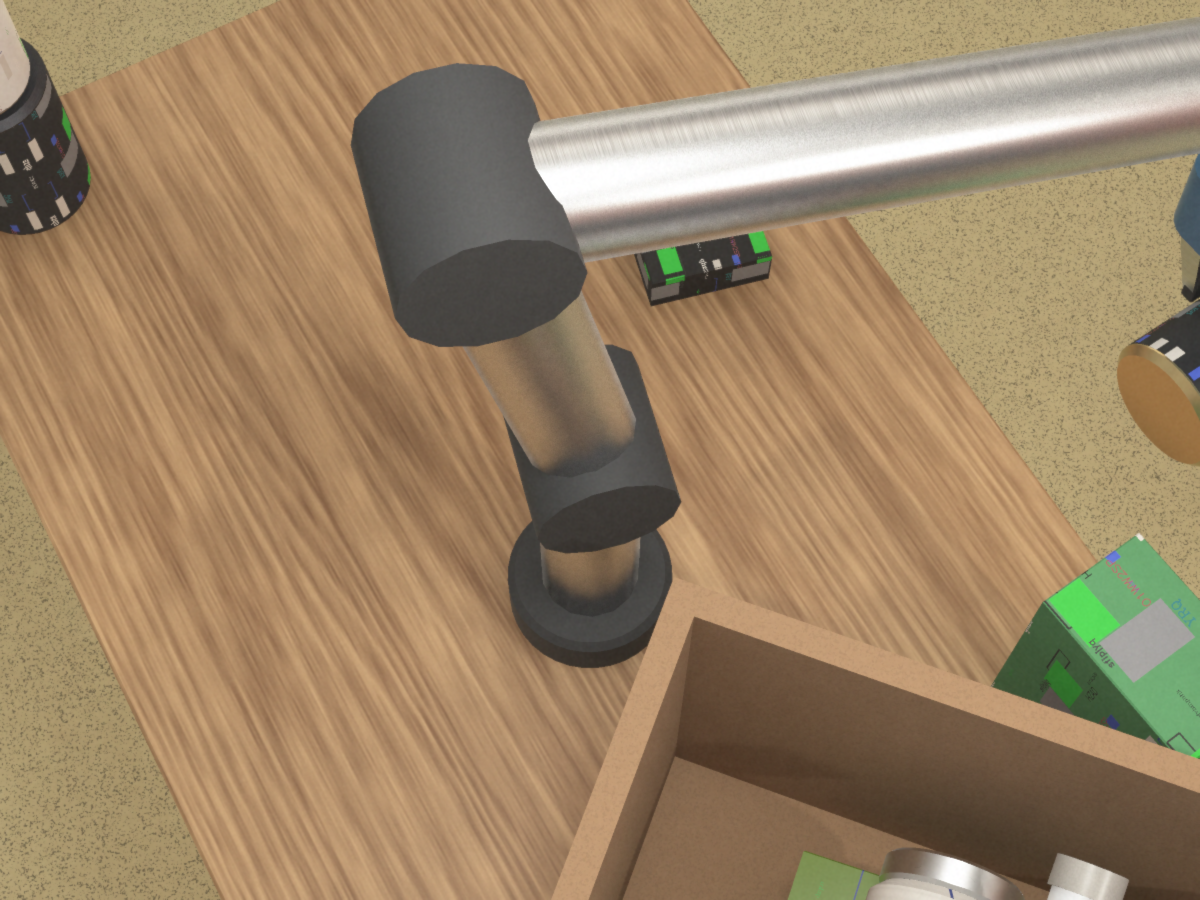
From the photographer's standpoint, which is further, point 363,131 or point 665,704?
point 665,704

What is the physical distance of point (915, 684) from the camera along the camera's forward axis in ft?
2.561

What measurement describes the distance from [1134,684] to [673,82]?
0.523 metres

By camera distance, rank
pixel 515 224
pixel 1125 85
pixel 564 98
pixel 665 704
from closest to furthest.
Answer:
pixel 515 224 < pixel 1125 85 < pixel 665 704 < pixel 564 98

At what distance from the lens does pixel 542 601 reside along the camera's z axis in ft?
3.258

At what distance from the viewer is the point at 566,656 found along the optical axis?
3.272ft

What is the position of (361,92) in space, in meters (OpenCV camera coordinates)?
(-0.151, -0.227, 1.176)

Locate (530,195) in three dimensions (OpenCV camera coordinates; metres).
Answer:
(-0.023, -0.085, 0.623)

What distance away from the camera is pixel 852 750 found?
2.867 ft

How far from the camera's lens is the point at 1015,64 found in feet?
2.236

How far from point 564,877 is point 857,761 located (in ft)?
0.647

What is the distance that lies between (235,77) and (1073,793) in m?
0.691

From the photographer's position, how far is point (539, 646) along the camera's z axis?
100.6 cm

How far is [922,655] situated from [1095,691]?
0.171 m

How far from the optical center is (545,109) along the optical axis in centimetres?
117.1

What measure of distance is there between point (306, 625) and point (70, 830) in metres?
0.706

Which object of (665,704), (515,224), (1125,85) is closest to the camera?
(515,224)

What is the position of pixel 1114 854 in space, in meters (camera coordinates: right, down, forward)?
(0.241, 0.189, 0.869)

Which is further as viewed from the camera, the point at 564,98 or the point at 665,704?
the point at 564,98

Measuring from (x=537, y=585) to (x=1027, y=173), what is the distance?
402 millimetres

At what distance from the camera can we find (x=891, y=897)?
2.717 feet

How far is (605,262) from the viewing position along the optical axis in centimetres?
112.3
